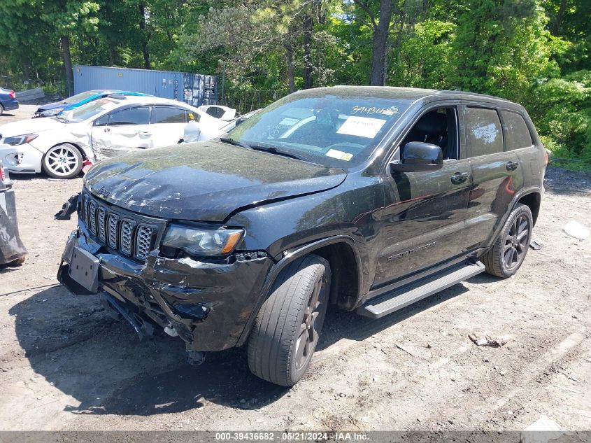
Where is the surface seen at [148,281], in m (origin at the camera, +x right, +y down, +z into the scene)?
(-0.83, 0.34, 2.90)

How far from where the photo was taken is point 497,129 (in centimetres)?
509

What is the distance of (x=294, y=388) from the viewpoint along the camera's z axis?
3.46 meters

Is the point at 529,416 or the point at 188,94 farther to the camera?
the point at 188,94

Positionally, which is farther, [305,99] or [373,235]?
[305,99]

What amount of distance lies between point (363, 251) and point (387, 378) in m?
0.94

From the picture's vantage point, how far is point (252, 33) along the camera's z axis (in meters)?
19.8

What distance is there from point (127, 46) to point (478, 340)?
37.1 m

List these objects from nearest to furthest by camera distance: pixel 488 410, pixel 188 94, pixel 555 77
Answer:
pixel 488 410 → pixel 555 77 → pixel 188 94

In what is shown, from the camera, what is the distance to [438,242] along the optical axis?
436 cm

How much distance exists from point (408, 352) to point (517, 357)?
891 mm

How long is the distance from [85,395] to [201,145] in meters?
2.12

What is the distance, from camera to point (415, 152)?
3.68 meters

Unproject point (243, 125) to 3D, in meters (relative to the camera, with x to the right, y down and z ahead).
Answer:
(-0.48, -0.90, 4.82)

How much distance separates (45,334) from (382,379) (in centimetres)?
254

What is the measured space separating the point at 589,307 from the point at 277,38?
17.3 meters

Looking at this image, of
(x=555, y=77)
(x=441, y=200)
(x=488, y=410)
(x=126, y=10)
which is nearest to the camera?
(x=488, y=410)

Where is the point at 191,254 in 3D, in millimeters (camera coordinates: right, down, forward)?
(-583, 184, 2885)

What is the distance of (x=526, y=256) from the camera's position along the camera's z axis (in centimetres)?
666

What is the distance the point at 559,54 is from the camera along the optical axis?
18750mm

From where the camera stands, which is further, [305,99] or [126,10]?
[126,10]

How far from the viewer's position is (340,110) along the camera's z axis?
429 cm

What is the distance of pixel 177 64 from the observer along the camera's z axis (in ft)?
93.7
